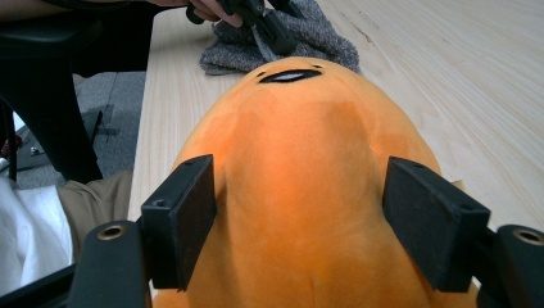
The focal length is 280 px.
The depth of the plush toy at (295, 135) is nine centimetres.
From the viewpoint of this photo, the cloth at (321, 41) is twenty-eight centimetres away.
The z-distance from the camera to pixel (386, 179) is nine centimetres.
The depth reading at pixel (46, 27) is twenty-nine centimetres.
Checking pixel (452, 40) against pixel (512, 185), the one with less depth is pixel (512, 185).
